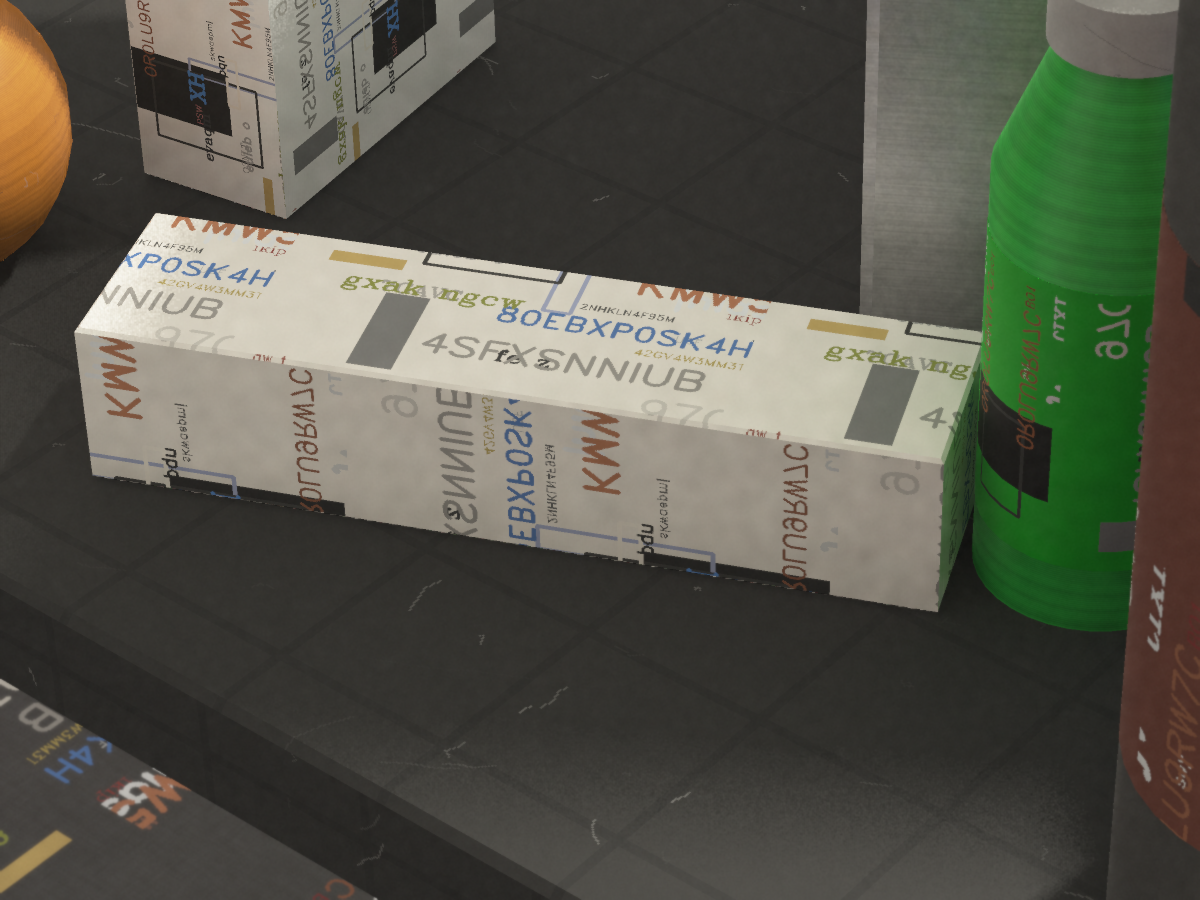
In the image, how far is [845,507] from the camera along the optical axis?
72.8 cm

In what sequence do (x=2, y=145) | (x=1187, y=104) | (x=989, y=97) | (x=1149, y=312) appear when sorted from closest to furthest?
(x=1187, y=104), (x=1149, y=312), (x=989, y=97), (x=2, y=145)

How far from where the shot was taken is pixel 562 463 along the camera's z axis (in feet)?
2.434

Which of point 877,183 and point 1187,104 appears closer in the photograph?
point 1187,104

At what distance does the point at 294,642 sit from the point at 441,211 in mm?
154

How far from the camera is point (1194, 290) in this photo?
570 mm

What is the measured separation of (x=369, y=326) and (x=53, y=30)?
20.7 centimetres

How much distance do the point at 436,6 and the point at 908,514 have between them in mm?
220

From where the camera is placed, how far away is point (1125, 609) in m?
0.730

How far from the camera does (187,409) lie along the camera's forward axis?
2.496ft

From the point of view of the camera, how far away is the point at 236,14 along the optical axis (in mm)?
828

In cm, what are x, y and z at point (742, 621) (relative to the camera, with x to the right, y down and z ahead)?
(2.8, 3.4, 73.8)

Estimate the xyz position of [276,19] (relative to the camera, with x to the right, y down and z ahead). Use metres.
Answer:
(-0.071, -0.094, 0.825)

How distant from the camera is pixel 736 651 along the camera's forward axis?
0.731 meters

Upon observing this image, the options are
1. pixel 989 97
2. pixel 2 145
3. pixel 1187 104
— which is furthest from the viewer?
pixel 2 145

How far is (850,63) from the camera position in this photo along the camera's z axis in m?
0.905

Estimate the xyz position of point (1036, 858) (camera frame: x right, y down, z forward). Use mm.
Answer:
(79, 74, 682)

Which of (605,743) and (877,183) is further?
(877,183)

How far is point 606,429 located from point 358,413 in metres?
0.052

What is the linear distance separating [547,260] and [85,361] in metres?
0.124

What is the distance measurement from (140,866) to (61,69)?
3.282 feet

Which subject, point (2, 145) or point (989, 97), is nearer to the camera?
point (989, 97)

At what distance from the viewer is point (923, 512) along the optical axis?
724 millimetres
